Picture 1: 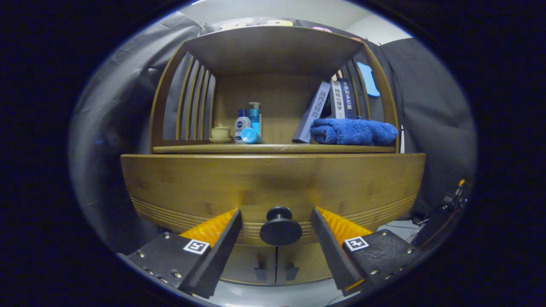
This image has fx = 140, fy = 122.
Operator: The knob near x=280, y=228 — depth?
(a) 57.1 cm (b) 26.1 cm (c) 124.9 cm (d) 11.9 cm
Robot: d
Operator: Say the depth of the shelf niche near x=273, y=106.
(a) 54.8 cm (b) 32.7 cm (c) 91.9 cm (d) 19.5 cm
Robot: a
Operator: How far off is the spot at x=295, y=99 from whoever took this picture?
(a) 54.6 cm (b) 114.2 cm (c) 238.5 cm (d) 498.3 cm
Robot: a
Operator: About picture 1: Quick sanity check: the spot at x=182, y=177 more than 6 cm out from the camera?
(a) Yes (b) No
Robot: a
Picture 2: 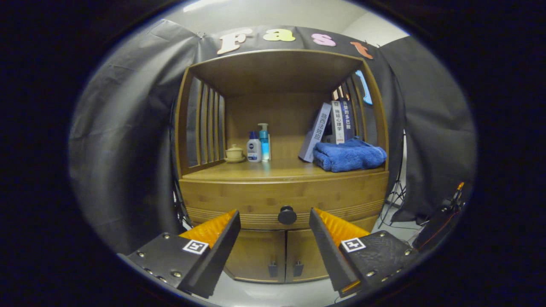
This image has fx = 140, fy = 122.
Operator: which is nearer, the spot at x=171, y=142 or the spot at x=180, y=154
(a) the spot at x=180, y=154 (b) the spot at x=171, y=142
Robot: a
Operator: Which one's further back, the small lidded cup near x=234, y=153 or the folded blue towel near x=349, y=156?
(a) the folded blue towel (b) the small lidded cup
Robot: b
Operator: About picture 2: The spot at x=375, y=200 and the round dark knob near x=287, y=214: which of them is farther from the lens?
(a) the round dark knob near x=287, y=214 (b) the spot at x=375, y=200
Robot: b
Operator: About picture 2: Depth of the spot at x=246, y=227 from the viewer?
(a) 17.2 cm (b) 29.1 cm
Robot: b
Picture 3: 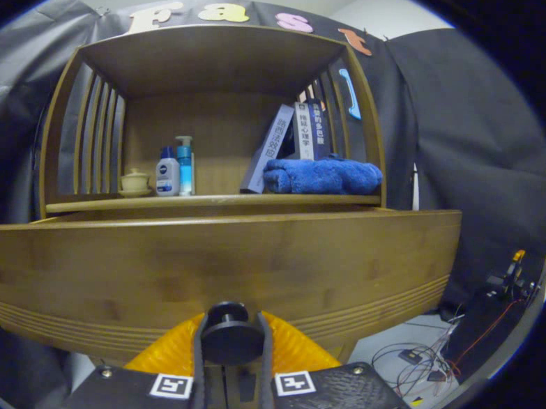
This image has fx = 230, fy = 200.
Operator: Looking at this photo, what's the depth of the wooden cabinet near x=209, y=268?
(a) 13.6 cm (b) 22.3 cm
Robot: a
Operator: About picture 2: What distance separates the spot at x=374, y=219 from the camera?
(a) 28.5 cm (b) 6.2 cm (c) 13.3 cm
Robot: a
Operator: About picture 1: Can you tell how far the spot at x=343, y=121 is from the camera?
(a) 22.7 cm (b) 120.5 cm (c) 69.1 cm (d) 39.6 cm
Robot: a
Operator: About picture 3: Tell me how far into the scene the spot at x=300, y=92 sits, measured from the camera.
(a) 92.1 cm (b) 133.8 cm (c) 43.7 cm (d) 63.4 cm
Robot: d
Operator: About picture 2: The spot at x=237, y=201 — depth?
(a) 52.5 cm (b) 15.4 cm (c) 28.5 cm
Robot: c
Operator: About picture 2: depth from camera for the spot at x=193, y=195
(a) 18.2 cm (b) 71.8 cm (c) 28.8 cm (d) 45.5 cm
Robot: c
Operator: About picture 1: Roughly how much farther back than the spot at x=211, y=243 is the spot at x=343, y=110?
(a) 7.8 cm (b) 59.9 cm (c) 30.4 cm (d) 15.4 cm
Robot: c
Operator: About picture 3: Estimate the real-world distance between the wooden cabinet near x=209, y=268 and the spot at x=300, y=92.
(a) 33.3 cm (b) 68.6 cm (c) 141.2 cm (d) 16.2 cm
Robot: b
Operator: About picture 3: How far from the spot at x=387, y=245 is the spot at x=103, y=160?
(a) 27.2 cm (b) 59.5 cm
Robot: b
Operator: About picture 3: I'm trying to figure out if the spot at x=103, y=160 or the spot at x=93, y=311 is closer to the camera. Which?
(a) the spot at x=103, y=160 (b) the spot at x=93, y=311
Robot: b
